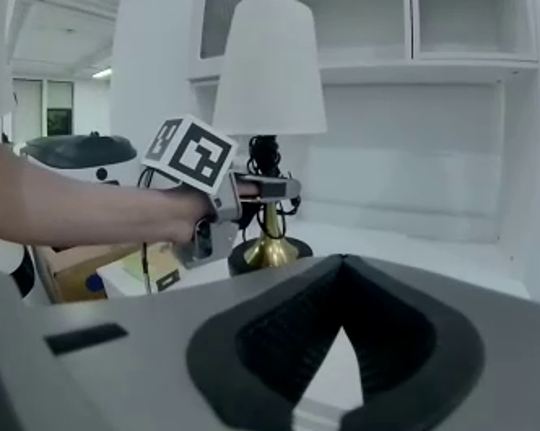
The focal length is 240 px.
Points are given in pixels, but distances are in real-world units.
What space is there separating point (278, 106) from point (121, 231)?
220 millimetres

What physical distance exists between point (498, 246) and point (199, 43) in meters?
1.158

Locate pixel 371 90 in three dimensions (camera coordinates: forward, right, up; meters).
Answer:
(0.666, 0.318, 0.394)

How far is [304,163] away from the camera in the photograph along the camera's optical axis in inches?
35.38

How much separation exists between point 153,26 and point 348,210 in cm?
147.2

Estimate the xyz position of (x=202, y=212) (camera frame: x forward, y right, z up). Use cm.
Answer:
(28.7, -7.5, 0.2)

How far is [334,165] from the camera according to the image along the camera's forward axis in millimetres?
835

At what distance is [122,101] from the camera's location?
150.7 cm

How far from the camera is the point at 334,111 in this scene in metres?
0.765

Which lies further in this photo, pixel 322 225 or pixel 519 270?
pixel 322 225

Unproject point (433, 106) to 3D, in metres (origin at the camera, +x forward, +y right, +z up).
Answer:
(0.576, 0.488, 0.309)

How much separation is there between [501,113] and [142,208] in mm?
867

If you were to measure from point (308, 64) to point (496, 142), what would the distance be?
0.672m

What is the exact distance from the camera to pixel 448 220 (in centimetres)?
66.7

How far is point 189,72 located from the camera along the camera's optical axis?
73.5 cm

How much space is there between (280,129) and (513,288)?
63.1cm

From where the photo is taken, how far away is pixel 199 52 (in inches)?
27.16

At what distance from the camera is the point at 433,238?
27.69 inches

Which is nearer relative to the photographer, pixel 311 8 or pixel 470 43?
pixel 470 43

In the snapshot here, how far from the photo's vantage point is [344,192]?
0.850m

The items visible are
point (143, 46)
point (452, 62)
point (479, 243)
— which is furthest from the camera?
point (143, 46)

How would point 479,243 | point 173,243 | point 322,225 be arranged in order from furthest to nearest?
1. point 322,225
2. point 479,243
3. point 173,243

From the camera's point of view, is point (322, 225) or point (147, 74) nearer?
point (322, 225)
